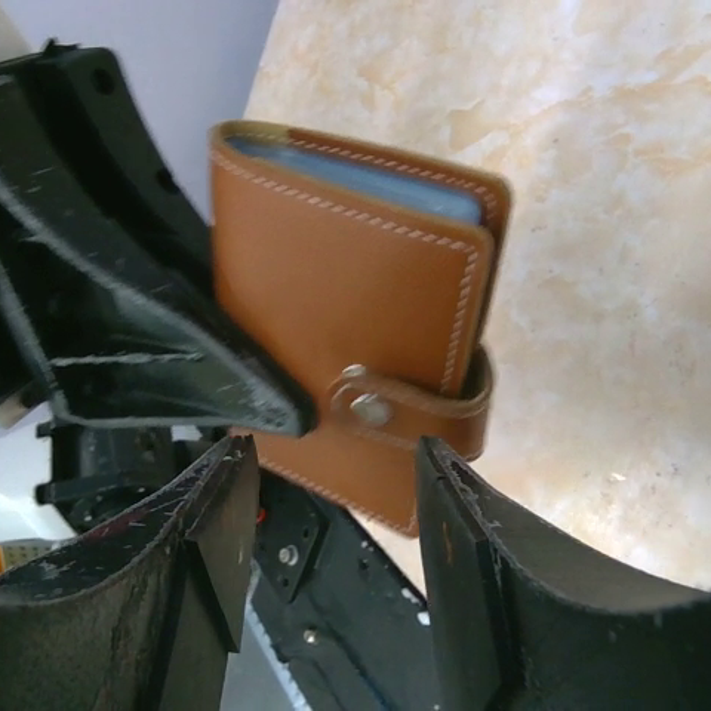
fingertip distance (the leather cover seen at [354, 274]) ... 0.040 m
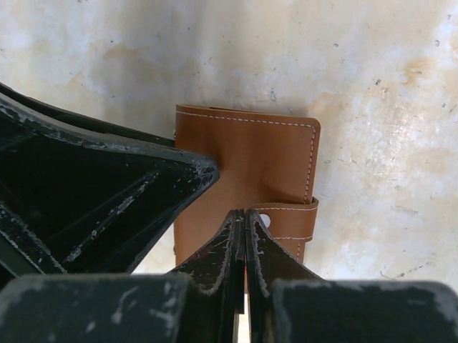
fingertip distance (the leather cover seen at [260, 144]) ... 0.037 m
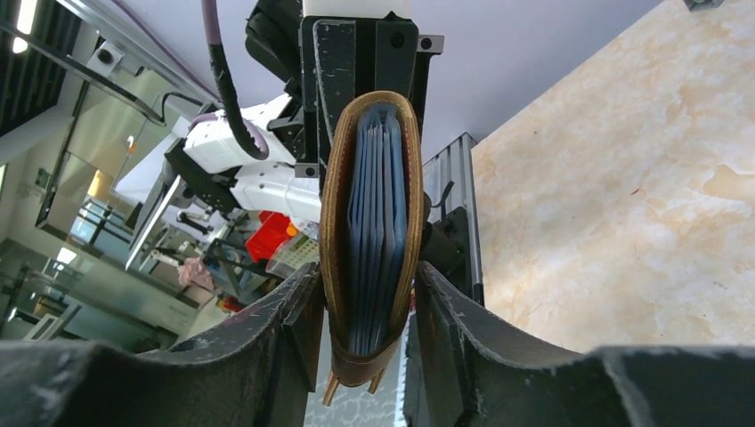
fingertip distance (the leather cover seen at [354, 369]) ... 0.039 m
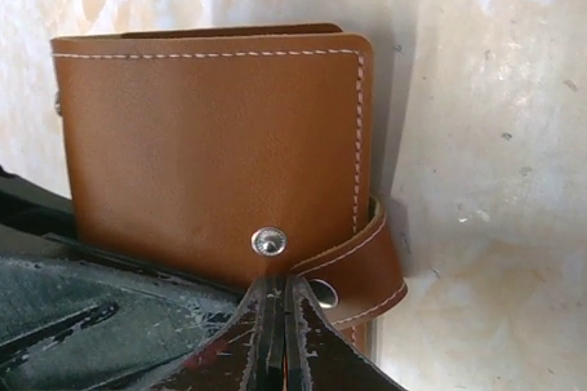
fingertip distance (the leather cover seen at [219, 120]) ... 0.047 m
